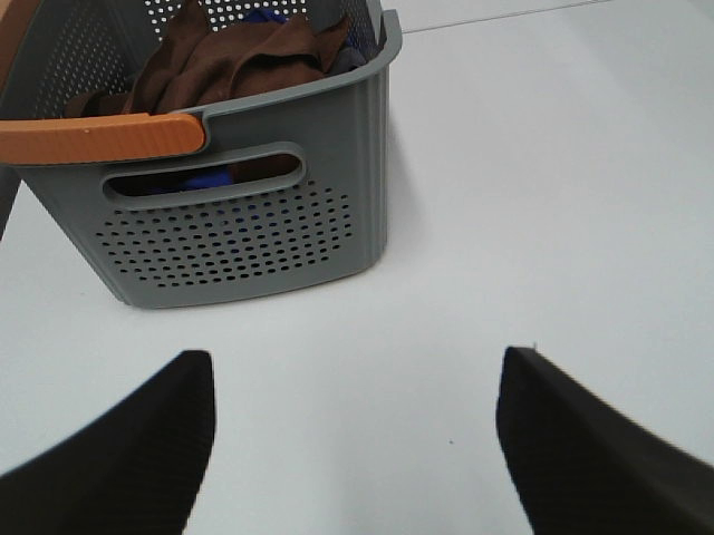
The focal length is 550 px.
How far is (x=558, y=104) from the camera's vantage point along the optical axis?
1.921 ft

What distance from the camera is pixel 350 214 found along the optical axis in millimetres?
390

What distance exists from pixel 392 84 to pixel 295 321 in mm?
330

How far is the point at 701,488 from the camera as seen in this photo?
6.8 cm

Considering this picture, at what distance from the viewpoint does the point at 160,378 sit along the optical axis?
0.101m

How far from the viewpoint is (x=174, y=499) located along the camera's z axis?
9.7 cm

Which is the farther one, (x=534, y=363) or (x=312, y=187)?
(x=312, y=187)

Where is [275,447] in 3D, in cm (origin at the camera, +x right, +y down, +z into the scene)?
(-5.3, 13.6, 36.8)

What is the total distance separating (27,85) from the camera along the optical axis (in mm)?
386

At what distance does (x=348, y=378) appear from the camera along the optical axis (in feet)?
1.301

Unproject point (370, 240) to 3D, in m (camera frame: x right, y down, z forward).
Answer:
(0.012, -0.002, 0.425)

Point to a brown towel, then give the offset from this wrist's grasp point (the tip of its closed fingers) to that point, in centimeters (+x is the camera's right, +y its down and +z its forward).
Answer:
(258, 57), offset (-7.3, -17.2, 29.5)

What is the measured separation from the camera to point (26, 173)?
1.053 ft

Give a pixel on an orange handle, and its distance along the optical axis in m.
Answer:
[102, 136], 0.290 m

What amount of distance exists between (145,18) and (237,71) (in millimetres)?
272

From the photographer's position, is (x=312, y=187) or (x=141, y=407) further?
(x=312, y=187)

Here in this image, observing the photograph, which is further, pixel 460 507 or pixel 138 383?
pixel 138 383

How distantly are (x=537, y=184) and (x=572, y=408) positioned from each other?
0.448 meters

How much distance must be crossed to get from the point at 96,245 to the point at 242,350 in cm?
12.7
